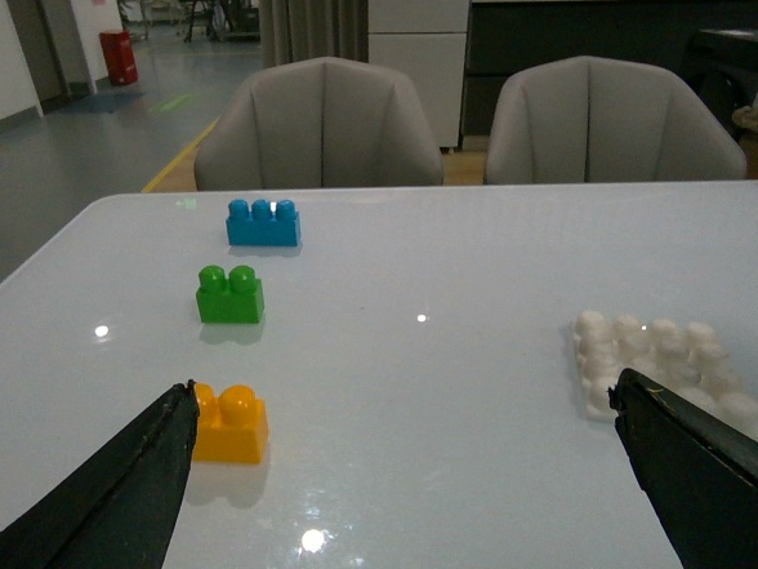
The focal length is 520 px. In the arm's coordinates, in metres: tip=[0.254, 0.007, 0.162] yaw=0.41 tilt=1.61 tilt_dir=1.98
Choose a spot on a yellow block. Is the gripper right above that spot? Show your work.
Yellow block: pixel (231, 423)
Going straight down, the gripper lands: below the image
Gap right in the image ≈ -0.088 m
Gap up in the image ≈ 0.200 m
Image right, in the arm's axes = (cos(yaw), sin(yaw)) = (cos(0.41), sin(0.41)) = (0.917, 0.399)
Image up, in the arm's axes = (-sin(yaw), cos(yaw)) = (-0.399, 0.917)
Move = gap right · image right + gap up · image up = -0.088 · (0.917, 0.399) + 0.200 · (-0.399, 0.917) = (-0.160, 0.148) m
New position = tip + move = (0.254, 0.007) + (-0.160, 0.148) = (0.094, 0.155) m
Distance to move = √((-0.160)² + 0.148²) = 0.218 m
Lined up (within 0.02 m)? 0.218 ≥ 0.02, so no
